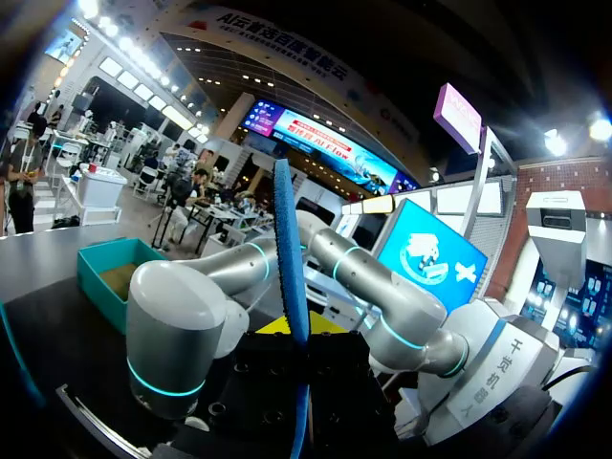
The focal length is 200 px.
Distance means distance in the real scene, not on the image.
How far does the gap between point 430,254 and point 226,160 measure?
22.984 ft

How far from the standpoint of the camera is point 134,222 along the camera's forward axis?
7.895 ft

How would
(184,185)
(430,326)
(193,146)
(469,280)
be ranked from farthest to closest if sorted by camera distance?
(193,146) > (184,185) > (469,280) > (430,326)

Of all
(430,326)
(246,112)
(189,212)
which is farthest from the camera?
(246,112)

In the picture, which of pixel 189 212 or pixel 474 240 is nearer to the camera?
pixel 474 240

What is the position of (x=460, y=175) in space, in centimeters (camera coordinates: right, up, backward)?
(389.9, 146.9, -379.2)

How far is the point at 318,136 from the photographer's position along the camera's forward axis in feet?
21.644

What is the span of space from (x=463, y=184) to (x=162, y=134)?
7549mm

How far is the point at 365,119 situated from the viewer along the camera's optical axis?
492.8cm

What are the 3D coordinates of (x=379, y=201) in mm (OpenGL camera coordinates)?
(2267, 999, -5800)

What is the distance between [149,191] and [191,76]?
4521 millimetres

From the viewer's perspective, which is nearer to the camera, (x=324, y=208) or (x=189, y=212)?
(x=189, y=212)

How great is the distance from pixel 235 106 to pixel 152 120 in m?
3.265

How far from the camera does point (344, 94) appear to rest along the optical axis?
472.3 cm

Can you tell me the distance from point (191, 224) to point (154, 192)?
97.69 inches

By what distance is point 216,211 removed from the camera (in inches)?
123.58

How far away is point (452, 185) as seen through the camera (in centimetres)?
287.3

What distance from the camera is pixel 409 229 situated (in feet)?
4.648

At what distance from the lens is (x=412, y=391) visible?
0.814 meters

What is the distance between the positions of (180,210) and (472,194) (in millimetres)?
3925

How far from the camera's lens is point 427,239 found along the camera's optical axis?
139.5 centimetres

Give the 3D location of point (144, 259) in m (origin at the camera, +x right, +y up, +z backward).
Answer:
(-0.722, -0.115, -0.702)
